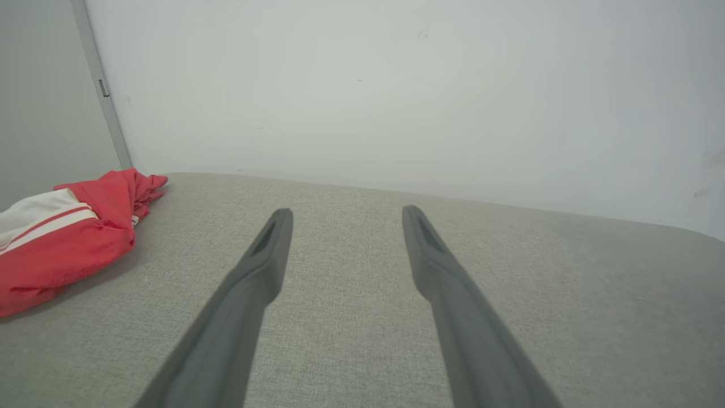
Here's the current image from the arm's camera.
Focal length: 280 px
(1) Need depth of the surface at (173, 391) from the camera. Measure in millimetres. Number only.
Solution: 49
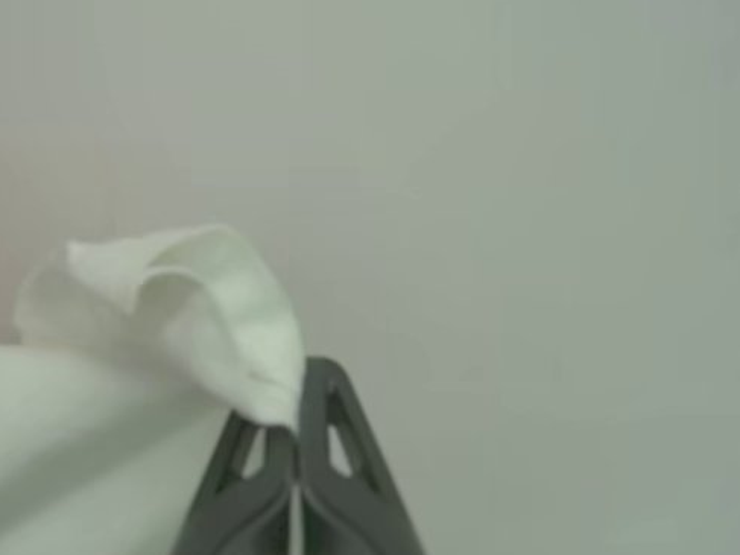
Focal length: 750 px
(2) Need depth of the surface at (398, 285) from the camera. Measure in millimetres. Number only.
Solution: 275
